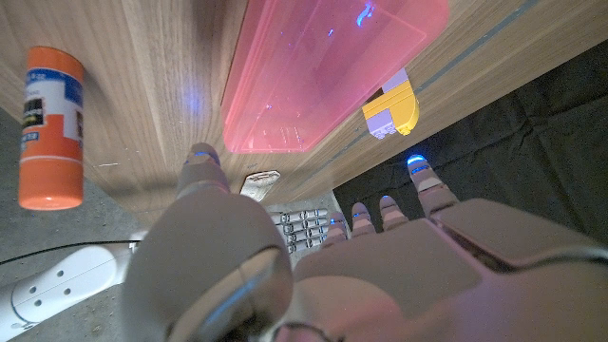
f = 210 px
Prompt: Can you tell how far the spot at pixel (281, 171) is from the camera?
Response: Maybe 541 mm.

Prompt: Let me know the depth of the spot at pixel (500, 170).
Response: 539 mm from the camera.

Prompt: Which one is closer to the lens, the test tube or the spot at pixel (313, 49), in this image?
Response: I don't see the test tube anywhere in the frame.

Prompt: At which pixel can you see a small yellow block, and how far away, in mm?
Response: (393, 108), 272 mm

